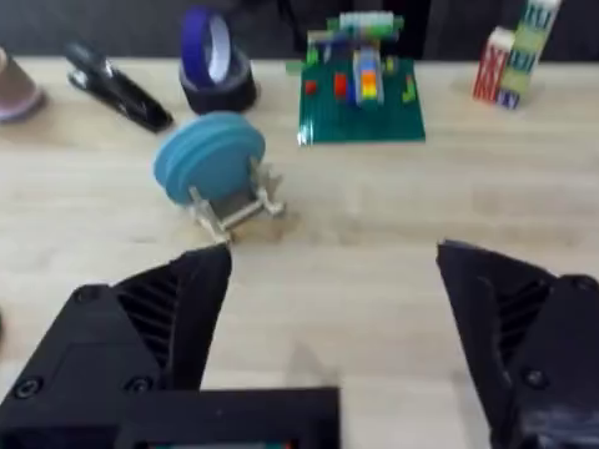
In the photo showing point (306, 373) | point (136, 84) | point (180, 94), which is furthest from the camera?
point (180, 94)

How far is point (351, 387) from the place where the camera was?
40.8 centimetres

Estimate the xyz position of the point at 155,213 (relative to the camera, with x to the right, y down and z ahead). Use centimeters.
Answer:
(-16.3, -1.2, 53.3)

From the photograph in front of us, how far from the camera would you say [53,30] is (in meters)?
2.103

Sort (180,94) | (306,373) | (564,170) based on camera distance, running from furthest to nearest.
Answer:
(180,94) > (564,170) > (306,373)

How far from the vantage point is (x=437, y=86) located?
62.2cm

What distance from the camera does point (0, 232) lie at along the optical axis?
53.7cm

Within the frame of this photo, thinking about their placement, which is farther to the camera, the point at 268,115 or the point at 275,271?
the point at 268,115

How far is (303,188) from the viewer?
53.7 cm

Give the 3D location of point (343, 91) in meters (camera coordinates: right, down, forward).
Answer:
(0.059, -0.176, 0.599)

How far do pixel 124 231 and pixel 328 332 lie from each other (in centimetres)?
25.7

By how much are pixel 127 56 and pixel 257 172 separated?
1761mm

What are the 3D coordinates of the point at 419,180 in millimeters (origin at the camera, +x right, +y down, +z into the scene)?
(142, -52, 530)

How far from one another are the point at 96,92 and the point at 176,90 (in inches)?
4.12

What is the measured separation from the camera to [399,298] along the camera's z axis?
450 mm

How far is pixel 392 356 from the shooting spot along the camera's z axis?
1.378ft

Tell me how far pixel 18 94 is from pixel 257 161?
369 millimetres

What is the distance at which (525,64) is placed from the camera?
527 millimetres

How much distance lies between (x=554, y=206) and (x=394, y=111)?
22.9 centimetres

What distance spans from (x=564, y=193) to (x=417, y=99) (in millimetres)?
222

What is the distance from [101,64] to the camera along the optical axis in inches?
23.94

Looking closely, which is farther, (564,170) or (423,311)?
(564,170)

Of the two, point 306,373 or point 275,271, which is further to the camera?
point 275,271
